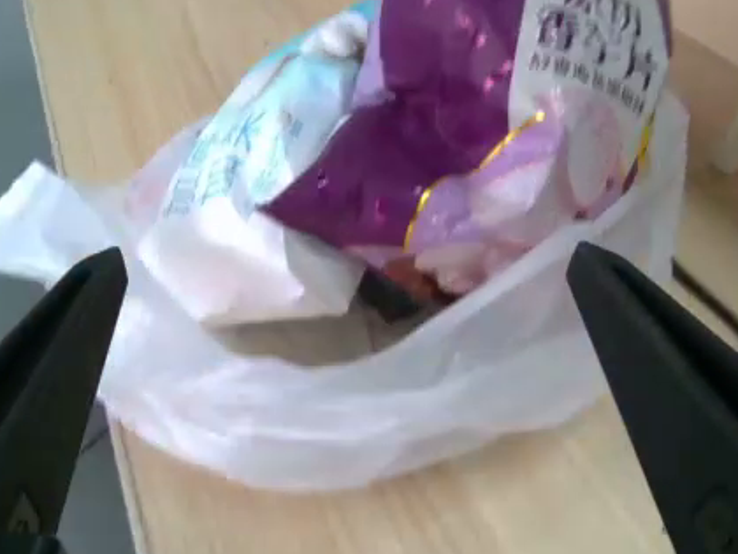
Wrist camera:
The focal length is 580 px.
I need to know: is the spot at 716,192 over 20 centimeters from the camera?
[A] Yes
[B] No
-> A
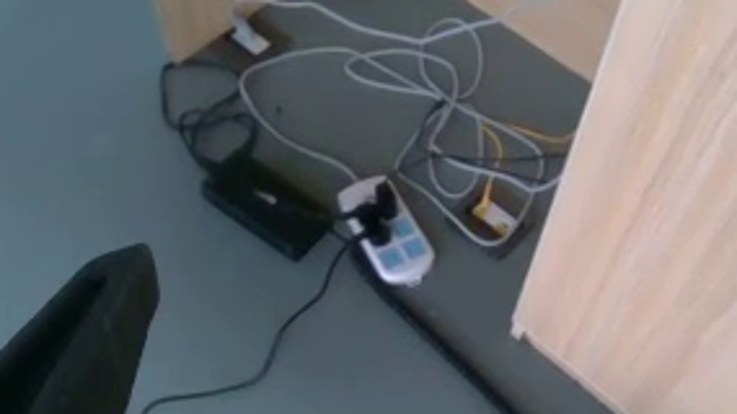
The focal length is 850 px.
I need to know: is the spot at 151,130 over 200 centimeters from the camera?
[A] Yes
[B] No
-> B
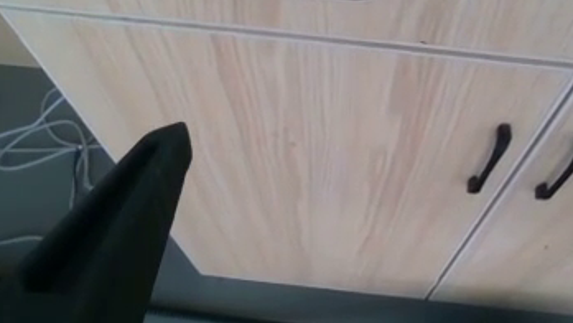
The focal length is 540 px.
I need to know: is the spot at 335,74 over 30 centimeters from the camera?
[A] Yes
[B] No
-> A
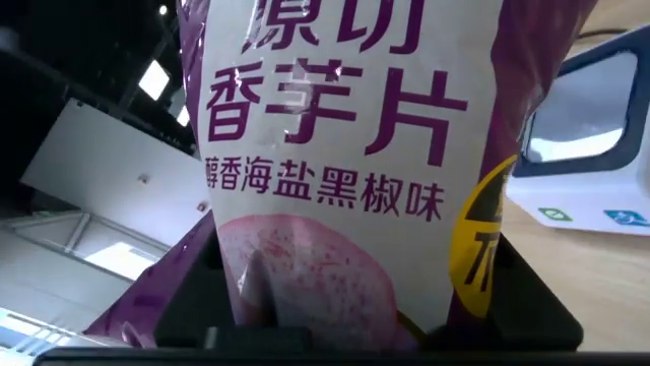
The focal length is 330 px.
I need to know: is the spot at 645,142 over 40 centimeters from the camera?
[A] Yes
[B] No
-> B
